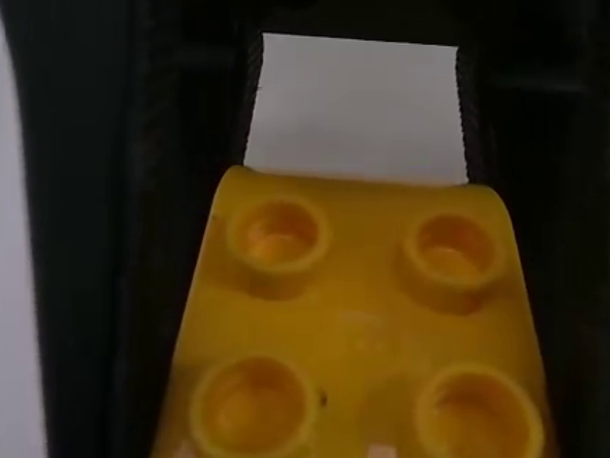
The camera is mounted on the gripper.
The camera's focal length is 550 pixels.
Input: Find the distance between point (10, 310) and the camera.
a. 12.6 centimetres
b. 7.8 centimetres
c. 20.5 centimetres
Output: a.
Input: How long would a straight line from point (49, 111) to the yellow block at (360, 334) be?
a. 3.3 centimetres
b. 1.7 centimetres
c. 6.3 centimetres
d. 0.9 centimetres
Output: a.
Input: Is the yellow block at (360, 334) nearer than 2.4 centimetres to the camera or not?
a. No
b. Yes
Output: a.
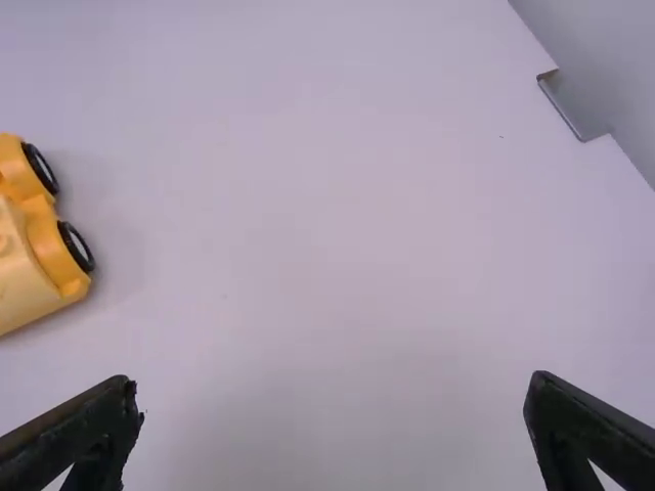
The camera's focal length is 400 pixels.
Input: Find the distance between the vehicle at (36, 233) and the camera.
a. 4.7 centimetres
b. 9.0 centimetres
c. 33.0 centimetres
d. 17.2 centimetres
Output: d.
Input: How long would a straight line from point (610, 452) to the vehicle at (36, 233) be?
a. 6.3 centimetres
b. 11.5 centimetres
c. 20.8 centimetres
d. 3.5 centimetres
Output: c.
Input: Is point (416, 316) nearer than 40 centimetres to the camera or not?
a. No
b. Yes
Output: b.
